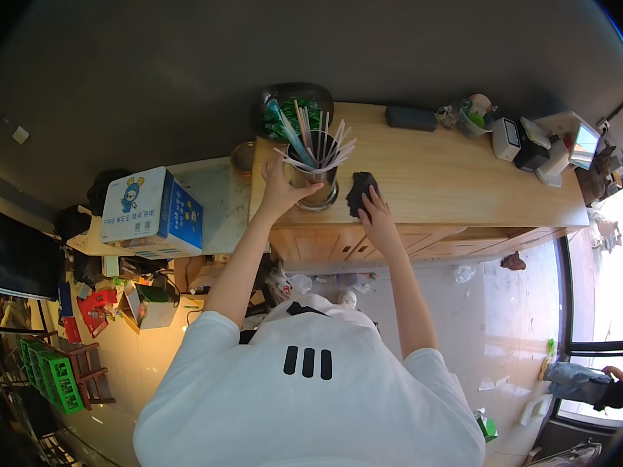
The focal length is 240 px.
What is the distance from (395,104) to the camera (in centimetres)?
59.5

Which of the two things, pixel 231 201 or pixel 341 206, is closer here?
pixel 341 206

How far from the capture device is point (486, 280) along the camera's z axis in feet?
5.202

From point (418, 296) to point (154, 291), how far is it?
1666 millimetres

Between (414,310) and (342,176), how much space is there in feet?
1.187

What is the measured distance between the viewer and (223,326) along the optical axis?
349mm

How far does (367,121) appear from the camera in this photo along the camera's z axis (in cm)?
64.5

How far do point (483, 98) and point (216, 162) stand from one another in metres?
1.049

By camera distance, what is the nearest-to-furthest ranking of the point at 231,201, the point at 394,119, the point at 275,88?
1. the point at 275,88
2. the point at 394,119
3. the point at 231,201

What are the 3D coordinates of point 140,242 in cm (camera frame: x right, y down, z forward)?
(-111.8, 6.0, 127.2)

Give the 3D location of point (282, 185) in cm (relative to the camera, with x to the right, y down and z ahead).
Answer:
(-5.5, -9.2, 44.4)

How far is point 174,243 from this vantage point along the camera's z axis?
0.641 m

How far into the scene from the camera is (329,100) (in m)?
0.576

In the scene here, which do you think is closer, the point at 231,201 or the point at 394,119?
the point at 394,119

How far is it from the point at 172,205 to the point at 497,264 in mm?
2309

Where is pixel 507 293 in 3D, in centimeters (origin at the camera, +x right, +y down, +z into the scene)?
(176.1, 54.5, 156.3)

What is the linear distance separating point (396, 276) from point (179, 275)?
49.71 inches

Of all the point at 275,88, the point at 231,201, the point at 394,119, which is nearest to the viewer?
the point at 275,88

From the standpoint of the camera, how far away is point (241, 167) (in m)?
0.837

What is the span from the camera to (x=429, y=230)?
0.647 m

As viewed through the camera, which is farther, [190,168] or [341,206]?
[190,168]

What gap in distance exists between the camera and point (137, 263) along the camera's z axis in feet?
4.389

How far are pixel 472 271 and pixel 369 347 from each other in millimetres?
1702
